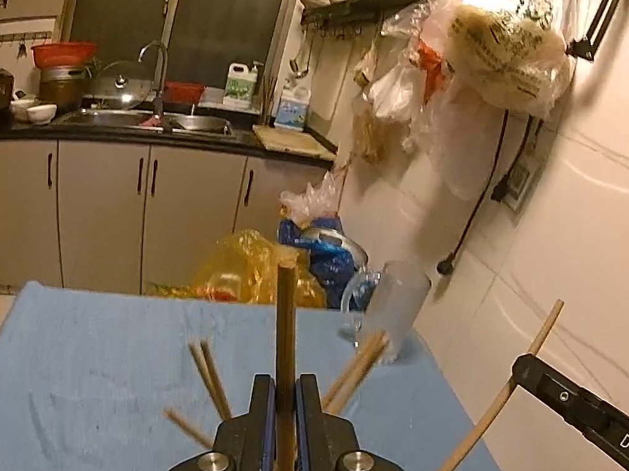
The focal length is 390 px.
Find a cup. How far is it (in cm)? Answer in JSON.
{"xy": [402, 283], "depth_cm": 53.7}
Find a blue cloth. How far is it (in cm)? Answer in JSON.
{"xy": [81, 373], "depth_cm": 43.5}
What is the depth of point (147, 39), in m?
1.516
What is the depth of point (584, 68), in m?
0.429
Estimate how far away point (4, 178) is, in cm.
117.0
